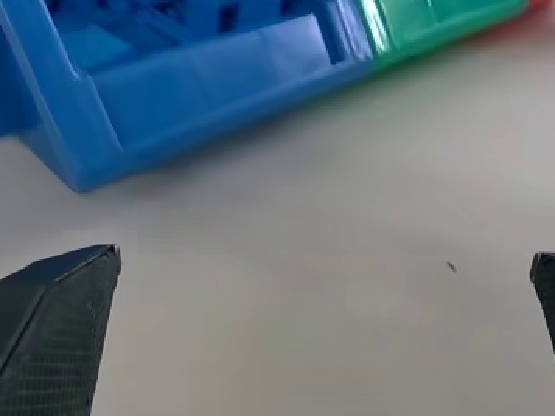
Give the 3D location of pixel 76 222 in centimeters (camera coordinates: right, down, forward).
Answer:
(-6.4, 0.5, 19.4)

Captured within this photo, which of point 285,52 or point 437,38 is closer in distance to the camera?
point 285,52

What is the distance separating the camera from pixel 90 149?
0.562 feet

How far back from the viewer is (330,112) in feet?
0.824

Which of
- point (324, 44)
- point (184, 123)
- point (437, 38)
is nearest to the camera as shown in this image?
point (184, 123)

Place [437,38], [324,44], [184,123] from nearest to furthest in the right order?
1. [184,123]
2. [324,44]
3. [437,38]

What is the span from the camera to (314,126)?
0.242 m

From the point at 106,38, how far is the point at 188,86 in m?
0.097

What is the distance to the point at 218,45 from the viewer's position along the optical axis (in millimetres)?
188

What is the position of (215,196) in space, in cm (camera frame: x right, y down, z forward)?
(-2.1, -0.4, 20.4)

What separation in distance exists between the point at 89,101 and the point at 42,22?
25mm

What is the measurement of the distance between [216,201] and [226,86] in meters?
0.038

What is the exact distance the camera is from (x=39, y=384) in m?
0.069

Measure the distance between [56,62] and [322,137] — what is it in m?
0.104

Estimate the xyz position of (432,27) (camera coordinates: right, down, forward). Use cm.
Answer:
(6.3, -7.4, 25.2)

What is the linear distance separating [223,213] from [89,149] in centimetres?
4.7

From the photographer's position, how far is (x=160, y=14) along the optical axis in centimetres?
26.3

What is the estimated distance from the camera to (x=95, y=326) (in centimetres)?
9.0

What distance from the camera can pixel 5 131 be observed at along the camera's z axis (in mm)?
194

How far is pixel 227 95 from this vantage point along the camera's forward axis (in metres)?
0.188

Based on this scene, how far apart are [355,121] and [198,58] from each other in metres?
0.085

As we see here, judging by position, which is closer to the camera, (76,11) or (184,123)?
(184,123)
